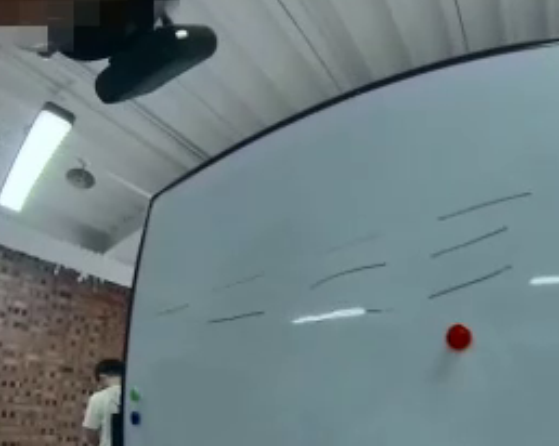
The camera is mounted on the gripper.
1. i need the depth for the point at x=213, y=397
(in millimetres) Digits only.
525
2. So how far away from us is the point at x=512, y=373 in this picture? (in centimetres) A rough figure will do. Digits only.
26
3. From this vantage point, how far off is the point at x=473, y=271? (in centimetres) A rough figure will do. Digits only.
35
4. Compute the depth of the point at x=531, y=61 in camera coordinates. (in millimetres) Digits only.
468
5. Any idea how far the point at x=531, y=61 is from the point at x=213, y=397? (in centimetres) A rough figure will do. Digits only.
79
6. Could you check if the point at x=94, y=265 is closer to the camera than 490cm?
Yep.
